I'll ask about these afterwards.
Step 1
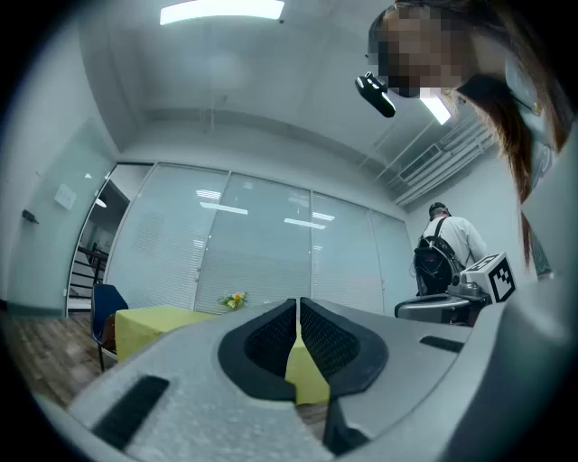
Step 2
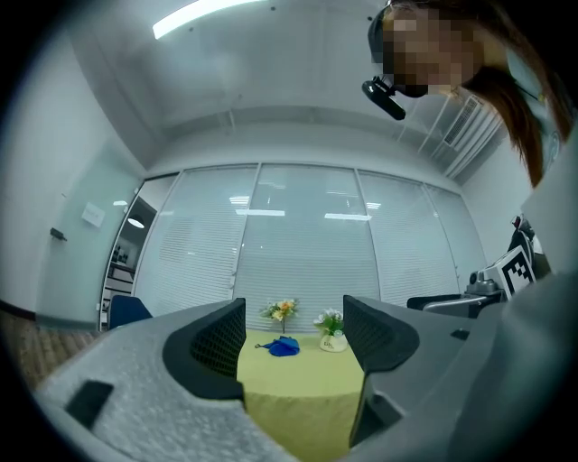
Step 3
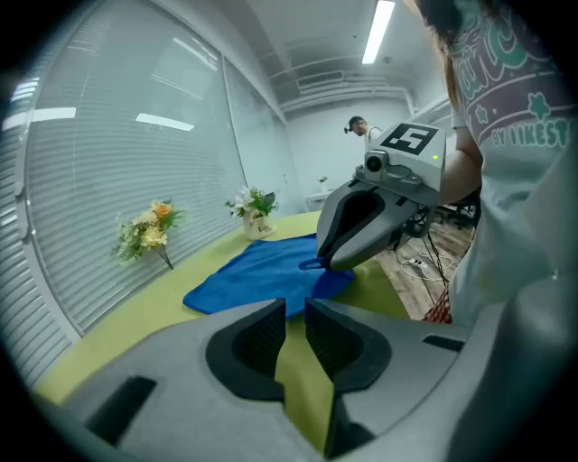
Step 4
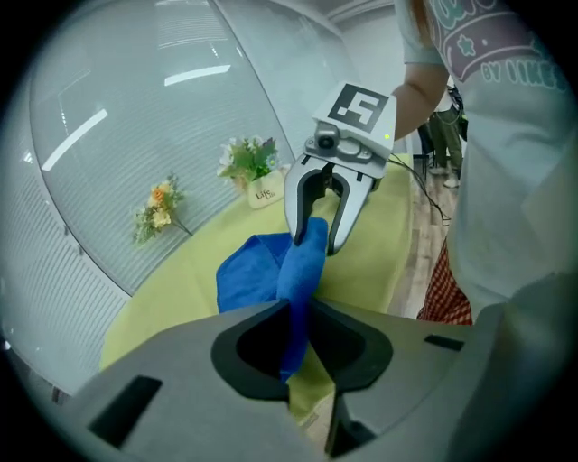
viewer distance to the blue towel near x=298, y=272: 0.13 metres
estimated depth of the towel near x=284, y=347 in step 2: 0.50 metres
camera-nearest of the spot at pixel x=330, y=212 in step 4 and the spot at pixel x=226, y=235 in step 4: the spot at pixel x=330, y=212 in step 4
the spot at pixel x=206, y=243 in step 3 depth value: 0.57 metres
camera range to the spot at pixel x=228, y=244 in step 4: 0.29 metres
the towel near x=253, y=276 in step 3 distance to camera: 0.25 metres
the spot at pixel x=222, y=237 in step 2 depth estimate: 1.06 metres
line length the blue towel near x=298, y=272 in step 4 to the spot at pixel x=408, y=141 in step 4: 2.21 metres
